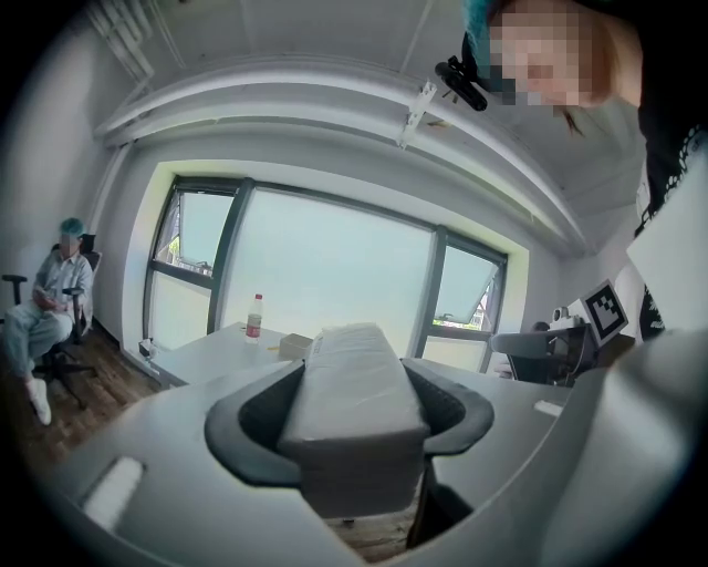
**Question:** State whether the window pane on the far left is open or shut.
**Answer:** tilted open

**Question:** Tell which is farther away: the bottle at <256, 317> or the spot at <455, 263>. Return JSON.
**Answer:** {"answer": "spot at <455, 263>"}

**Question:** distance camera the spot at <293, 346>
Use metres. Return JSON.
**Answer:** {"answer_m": 0.63}

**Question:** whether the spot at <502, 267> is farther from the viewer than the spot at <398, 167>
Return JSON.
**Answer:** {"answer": true}

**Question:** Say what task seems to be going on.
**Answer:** A gripper seems to be picking up or moving a white wrapped package.

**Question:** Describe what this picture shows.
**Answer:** A fisheye view of a room with grey desks and large windows shows a white wrapped package between dark gripper jaws, with one person seated on the left and another leaning in at the upper right.

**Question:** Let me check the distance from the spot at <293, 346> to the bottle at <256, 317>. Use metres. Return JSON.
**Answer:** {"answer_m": 0.21}

